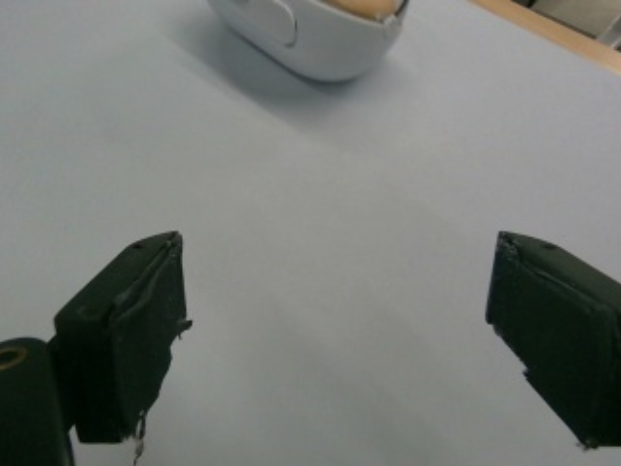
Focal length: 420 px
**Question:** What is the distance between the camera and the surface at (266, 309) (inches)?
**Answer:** 7.1 inches

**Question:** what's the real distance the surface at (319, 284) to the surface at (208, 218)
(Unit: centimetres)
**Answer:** 6.2 centimetres

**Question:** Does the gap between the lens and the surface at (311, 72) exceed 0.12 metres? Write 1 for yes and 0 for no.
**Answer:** 1

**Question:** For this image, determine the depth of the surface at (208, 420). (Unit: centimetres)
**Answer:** 15.7 centimetres

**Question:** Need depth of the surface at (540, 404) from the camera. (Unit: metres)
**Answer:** 0.168 metres

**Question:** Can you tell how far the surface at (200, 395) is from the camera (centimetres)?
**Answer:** 16.2 centimetres

